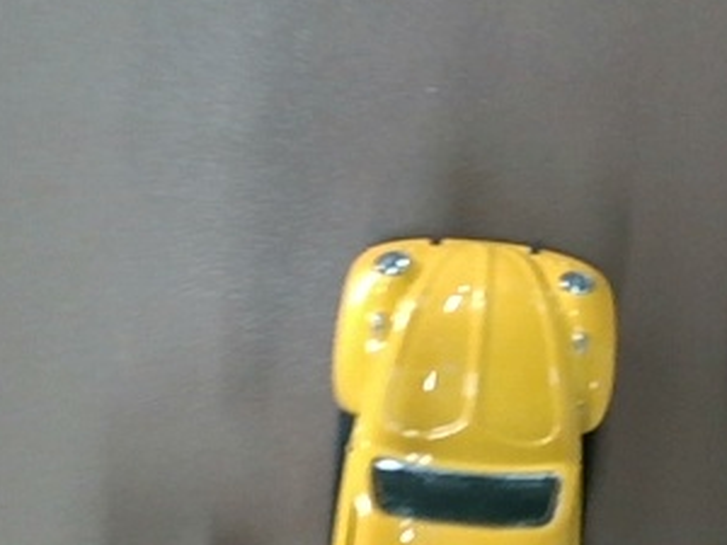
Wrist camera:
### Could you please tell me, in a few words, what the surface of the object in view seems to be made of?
Shiny painted metal or plastic

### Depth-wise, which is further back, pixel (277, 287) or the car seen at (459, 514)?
pixel (277, 287)

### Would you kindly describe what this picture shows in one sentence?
The picture shows the top of a shiny yellow toy car with a dark window, partly cut off by the bottom edge, on a plain grey-brown surface.

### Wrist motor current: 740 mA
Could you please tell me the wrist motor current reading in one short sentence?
The wrist motor current is 740 mA.

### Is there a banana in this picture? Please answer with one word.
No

